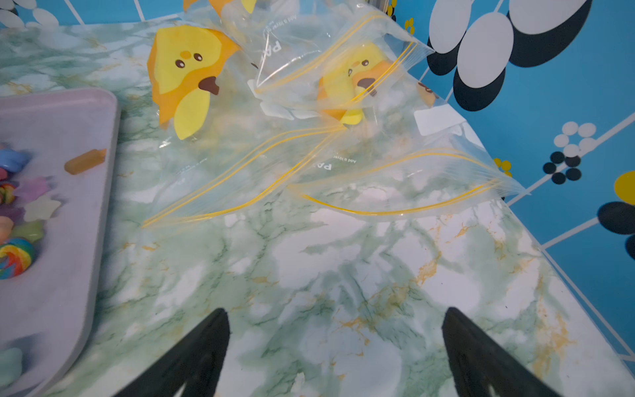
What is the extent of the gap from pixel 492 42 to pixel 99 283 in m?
0.46

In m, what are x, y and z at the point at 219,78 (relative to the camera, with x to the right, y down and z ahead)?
(-0.112, -0.110, 0.225)

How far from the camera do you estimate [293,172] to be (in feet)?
0.76

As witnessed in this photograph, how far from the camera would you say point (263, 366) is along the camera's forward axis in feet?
0.49

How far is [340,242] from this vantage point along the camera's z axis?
201mm

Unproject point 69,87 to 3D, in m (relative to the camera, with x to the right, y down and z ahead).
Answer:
(-0.297, -0.113, 0.253)

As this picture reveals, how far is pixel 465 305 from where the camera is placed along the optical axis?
18.6cm

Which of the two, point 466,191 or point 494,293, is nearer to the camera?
point 494,293

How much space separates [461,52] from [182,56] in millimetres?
359

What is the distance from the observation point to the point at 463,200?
239mm

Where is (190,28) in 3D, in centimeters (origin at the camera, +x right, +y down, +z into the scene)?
(-13.8, -15.3, 21.9)

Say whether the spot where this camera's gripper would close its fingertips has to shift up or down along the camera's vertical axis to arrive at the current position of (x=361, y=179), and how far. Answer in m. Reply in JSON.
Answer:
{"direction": "up", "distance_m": 0.066}

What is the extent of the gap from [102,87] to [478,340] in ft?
1.31

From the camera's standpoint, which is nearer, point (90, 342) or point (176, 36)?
point (90, 342)

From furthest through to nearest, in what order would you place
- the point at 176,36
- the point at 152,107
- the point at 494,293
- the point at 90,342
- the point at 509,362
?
1. the point at 152,107
2. the point at 176,36
3. the point at 494,293
4. the point at 90,342
5. the point at 509,362

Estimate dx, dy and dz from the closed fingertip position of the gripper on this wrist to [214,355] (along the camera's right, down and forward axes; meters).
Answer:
(-0.045, 0.007, -0.010)

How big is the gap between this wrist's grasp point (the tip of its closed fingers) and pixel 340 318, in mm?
84

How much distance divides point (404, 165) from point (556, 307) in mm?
178

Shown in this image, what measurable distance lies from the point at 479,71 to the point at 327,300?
33.7 cm

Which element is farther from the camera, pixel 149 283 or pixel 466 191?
pixel 466 191

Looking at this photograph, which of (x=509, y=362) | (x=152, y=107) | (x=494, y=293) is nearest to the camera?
(x=509, y=362)

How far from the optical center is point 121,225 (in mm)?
185

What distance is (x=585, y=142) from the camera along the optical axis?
219mm

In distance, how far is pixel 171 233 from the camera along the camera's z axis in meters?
0.19

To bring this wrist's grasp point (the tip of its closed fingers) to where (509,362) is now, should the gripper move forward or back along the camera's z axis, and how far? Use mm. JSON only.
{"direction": "back", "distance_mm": 28}

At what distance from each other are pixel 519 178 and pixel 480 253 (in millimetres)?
138

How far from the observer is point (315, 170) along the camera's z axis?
9.30 inches
